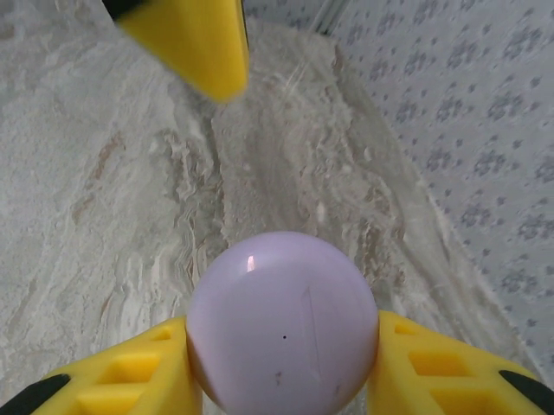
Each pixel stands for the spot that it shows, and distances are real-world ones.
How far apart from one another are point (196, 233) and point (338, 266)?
294 mm

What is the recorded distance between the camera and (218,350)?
0.255ft

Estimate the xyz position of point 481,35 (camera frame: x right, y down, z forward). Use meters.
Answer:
(0.318, -0.270, 0.523)

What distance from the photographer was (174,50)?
0.123 m

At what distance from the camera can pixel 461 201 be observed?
570 millimetres

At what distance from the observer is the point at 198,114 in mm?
452

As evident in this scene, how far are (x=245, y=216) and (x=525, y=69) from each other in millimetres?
452

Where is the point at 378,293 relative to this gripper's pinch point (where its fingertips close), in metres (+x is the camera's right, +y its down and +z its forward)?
(0.125, 0.072, 0.328)

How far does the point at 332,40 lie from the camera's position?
2.487ft

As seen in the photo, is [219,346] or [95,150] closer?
[219,346]

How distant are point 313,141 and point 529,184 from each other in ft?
1.049

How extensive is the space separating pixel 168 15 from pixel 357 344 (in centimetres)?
11.7

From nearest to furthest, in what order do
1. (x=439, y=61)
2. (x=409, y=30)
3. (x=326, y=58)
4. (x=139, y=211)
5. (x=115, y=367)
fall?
(x=115, y=367) < (x=139, y=211) < (x=439, y=61) < (x=409, y=30) < (x=326, y=58)

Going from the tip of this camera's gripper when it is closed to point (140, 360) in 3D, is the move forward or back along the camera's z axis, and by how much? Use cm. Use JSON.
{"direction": "back", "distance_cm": 2.2}

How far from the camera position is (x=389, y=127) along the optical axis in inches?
25.81

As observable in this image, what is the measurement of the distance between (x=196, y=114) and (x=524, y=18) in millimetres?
482

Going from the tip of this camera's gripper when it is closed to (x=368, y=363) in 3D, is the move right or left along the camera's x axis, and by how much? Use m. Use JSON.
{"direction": "right", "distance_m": 0.019}

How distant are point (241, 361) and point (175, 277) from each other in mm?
263

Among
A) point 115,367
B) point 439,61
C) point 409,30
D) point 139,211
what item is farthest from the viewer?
point 409,30

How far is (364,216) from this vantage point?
487mm

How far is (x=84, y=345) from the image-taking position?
264 millimetres

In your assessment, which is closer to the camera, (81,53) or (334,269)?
(334,269)

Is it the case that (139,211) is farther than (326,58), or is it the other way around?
(326,58)

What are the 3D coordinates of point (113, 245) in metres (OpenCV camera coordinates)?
(-0.153, 0.036, 0.314)

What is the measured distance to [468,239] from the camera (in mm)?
565

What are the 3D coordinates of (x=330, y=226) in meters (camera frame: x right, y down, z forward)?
(0.068, 0.025, 0.445)

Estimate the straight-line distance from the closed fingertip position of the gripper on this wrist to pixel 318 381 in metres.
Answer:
0.018
